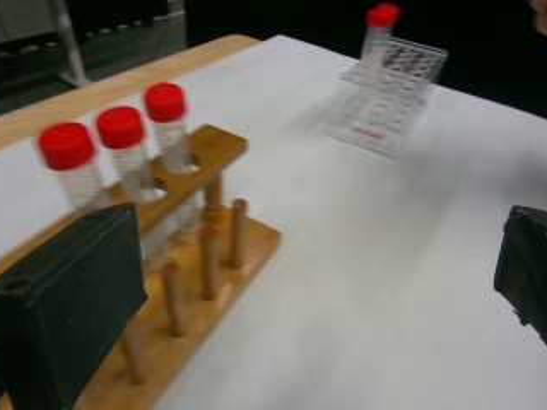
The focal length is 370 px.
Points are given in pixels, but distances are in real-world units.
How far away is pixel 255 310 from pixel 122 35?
247.3 centimetres

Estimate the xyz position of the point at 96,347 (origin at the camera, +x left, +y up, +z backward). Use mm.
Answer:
(34, -27, -72)

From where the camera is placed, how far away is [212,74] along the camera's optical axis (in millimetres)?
518

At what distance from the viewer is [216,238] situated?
0.655 ft

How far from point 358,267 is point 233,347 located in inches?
4.40

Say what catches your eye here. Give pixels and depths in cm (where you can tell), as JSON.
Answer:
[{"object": "clear plastic rack", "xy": [392, 94]}, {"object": "wooden tube rack", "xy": [209, 248], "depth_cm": 20.1}]

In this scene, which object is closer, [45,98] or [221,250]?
[221,250]

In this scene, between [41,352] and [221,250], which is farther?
[221,250]

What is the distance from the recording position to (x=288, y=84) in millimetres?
515

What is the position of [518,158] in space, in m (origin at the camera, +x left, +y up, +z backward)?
(-0.281, 0.054, -0.415)

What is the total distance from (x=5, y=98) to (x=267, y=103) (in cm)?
162.5

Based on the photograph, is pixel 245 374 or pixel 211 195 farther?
pixel 211 195

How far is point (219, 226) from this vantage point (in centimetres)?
28.3

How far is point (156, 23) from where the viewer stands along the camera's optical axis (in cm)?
247.3

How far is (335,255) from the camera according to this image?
290 mm

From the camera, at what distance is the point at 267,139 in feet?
1.338

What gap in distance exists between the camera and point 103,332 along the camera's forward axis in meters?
0.073

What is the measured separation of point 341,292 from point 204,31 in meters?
1.499
